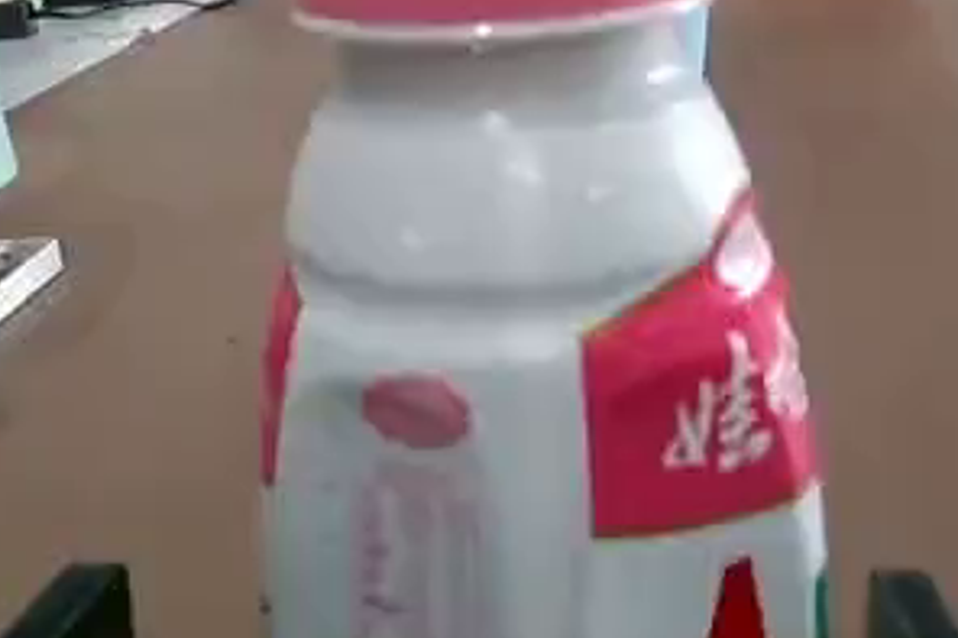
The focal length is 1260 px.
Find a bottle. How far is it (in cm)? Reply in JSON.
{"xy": [542, 458], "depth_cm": 11.1}
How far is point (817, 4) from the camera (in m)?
1.143
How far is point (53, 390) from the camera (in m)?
0.459
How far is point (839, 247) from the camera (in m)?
0.554
